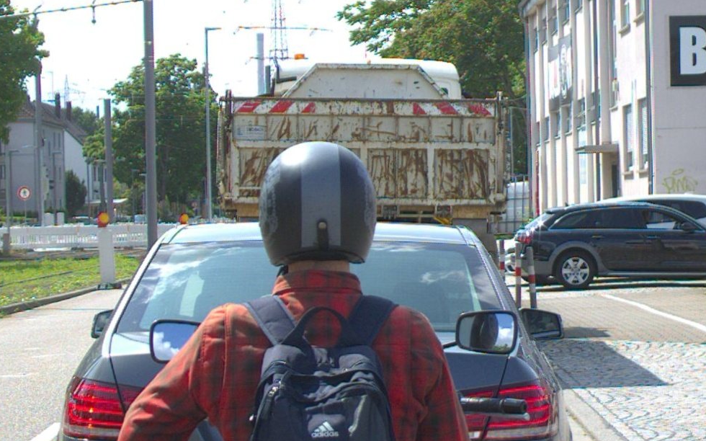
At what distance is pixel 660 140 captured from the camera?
52.6 meters

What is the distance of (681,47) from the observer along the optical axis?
49442 millimetres

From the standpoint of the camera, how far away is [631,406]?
726 inches

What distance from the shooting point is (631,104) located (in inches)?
2335

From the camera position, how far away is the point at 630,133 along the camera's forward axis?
59367 mm

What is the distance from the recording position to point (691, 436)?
52.1ft

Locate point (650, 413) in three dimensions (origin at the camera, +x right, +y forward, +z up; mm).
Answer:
(2149, 17787, -1384)

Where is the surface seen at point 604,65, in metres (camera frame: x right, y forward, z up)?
(6.79, 66.56, 4.14)

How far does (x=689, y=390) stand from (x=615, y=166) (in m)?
44.0

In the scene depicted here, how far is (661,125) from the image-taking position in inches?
2069

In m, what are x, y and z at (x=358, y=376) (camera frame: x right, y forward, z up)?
(0.01, 4.77, -0.30)

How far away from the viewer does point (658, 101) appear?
52593mm

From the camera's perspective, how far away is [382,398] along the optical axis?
467 cm
